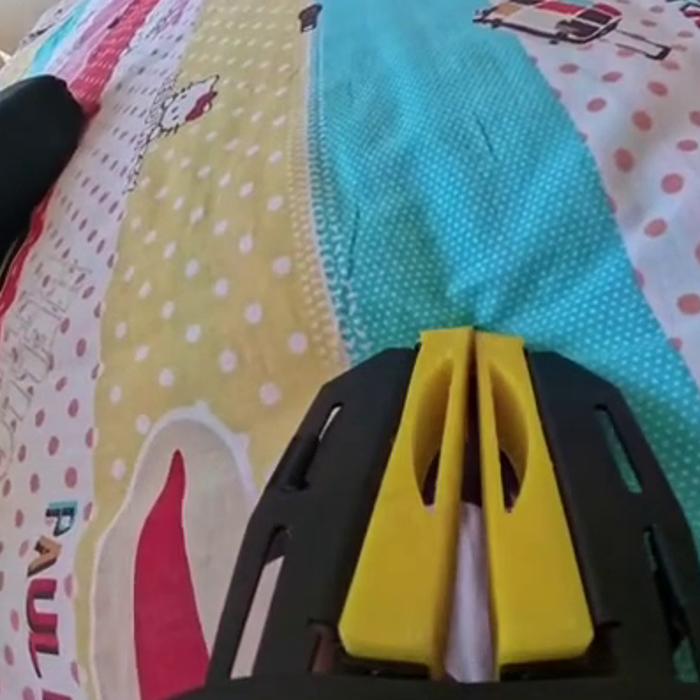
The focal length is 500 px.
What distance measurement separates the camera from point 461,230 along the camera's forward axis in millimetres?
168

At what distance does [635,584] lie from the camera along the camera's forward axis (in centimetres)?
6.0

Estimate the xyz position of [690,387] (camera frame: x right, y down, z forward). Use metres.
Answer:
(0.089, 0.010, 0.110)

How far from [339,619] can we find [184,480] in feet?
0.39

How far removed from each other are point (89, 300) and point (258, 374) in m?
0.14

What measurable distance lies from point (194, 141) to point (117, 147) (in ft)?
0.33

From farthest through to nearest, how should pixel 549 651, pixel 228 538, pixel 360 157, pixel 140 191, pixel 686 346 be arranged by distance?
1. pixel 140 191
2. pixel 360 157
3. pixel 228 538
4. pixel 686 346
5. pixel 549 651

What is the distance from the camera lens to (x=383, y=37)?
0.859 ft

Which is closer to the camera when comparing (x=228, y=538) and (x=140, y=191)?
(x=228, y=538)

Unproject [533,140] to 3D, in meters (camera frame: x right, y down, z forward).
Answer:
(0.069, -0.084, 0.176)

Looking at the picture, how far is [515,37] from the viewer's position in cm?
21.7

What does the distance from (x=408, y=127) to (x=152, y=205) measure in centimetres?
14.6

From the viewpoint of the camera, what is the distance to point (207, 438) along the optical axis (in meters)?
0.17

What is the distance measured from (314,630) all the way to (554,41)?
0.26m

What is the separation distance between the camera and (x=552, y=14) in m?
0.22

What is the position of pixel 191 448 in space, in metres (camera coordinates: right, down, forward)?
(-0.057, 0.034, 0.175)

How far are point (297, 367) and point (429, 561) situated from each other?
0.346ft

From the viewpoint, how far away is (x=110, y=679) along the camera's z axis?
5.82 inches

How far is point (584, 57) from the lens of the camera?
7.52 inches

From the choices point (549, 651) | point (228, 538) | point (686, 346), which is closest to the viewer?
point (549, 651)

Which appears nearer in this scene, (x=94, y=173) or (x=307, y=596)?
(x=307, y=596)

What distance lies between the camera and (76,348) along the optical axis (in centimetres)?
23.8

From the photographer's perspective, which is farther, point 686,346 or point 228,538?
point 228,538
